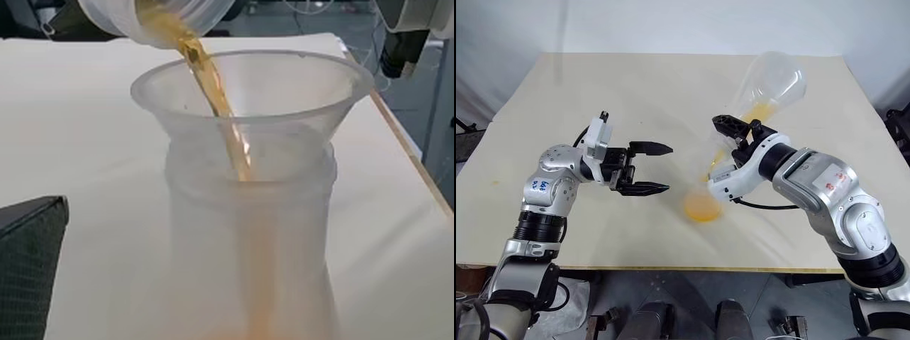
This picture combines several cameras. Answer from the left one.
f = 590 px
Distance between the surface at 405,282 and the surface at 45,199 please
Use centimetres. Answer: 22.2
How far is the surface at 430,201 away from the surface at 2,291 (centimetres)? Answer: 31.8
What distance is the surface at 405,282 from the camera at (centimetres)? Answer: 28.1
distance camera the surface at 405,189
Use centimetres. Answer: 36.5
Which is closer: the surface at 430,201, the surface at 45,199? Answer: surface at 45,199
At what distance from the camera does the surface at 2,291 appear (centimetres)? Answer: 7.2
